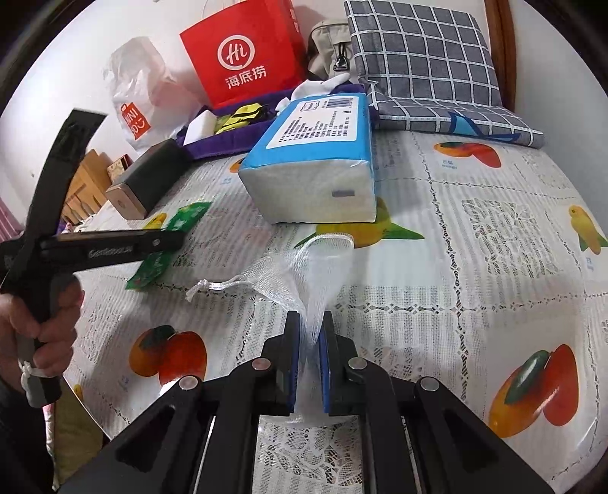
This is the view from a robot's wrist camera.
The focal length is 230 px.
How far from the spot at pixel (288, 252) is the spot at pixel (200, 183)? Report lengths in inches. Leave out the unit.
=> 7.7
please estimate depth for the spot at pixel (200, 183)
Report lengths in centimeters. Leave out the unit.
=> 27.6
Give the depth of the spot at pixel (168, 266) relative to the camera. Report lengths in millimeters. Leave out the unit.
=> 188
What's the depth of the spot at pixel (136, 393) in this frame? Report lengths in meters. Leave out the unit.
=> 0.117
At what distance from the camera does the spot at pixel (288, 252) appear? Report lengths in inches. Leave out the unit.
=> 6.4
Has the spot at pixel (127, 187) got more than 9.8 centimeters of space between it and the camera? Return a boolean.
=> true
